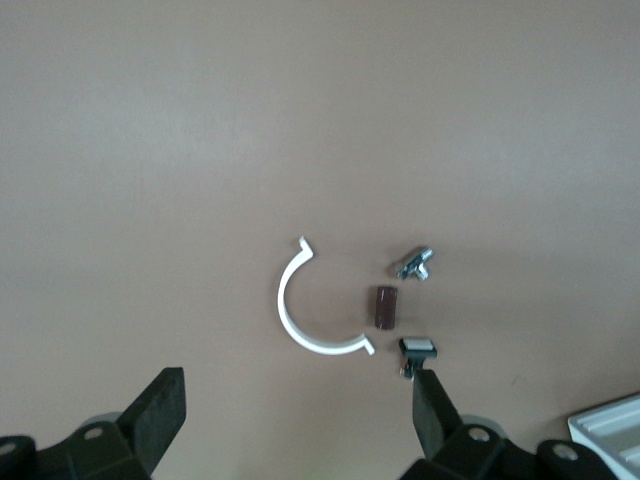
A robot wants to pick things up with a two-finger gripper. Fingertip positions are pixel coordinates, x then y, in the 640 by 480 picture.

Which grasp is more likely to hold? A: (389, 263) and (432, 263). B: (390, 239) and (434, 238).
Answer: A

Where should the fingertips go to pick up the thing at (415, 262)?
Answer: [[412, 281], [417, 242]]

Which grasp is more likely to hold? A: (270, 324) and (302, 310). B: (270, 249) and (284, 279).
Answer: A

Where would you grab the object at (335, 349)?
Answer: [[281, 329], [299, 318]]

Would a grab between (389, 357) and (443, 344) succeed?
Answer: Yes

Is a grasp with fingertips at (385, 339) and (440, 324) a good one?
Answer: No

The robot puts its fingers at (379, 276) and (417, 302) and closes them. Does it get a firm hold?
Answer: No

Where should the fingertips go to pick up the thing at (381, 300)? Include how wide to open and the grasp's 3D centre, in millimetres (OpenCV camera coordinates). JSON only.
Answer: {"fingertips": [[368, 305], [399, 305]], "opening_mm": 47, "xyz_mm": [91, 92, 580]}

